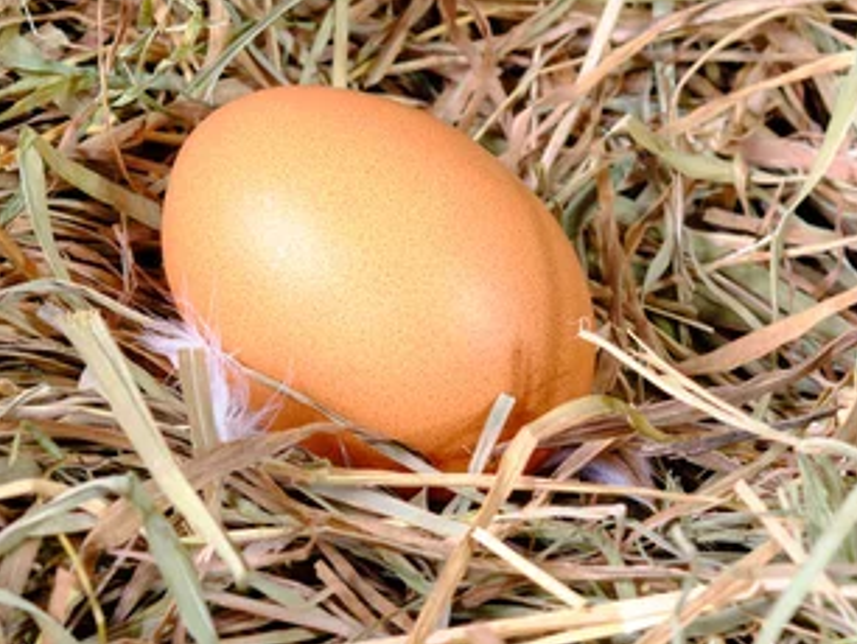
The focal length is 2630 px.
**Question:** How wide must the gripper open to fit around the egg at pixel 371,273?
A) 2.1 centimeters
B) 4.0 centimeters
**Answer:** B

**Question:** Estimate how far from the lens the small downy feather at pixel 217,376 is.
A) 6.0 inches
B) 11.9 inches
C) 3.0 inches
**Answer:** B

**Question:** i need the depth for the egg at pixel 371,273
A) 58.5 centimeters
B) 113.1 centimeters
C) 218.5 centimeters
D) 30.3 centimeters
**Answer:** D

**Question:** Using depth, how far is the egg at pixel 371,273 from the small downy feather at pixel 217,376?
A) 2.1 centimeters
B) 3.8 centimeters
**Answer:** A

